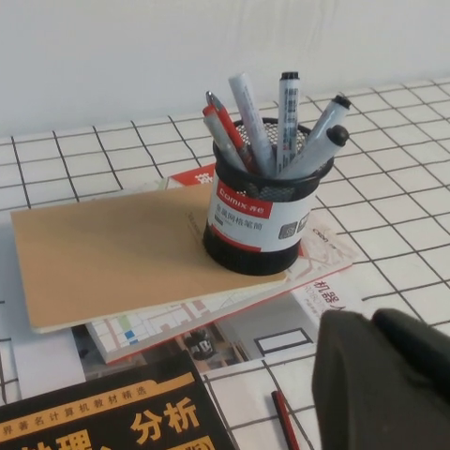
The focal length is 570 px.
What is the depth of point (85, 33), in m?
0.64
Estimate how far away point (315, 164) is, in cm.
41.4
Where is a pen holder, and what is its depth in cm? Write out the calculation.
Pixel: (258, 215)
Opposite edges: (210, 206), (307, 218)
Size in pixels = sqrt((307 - 210)^2 + (218 - 206)^2) = 98 px
Actual size: about 7.9 cm
Distance from the camera = focal length * actual size / size in pixels = 570 * 7.9 / 98 = 45.9 cm
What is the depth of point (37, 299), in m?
0.46
